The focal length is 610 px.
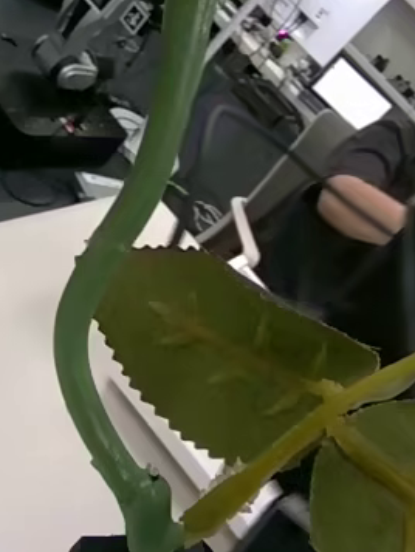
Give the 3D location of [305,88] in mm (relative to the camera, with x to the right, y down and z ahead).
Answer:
(460, -888, 2892)

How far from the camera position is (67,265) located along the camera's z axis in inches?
30.21

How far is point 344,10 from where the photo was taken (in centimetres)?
264.7

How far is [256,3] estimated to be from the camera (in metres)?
2.735

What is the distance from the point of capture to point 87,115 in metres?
2.422

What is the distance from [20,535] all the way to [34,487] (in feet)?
0.151

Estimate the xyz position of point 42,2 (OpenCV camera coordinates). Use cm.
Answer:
(-91.3, -152.8, 323.7)

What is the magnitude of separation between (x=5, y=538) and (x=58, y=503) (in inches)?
2.54

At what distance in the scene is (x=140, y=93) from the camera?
3407 mm

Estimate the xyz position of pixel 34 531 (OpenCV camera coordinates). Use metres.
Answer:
(-0.146, 0.217, 0.509)

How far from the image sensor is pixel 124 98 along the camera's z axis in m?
3.223

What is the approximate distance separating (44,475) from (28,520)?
46 mm

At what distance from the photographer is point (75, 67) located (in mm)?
2251

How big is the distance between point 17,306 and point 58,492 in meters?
0.210

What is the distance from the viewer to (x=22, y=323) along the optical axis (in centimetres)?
64.7

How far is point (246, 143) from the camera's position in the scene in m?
4.300

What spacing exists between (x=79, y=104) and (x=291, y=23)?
1046mm
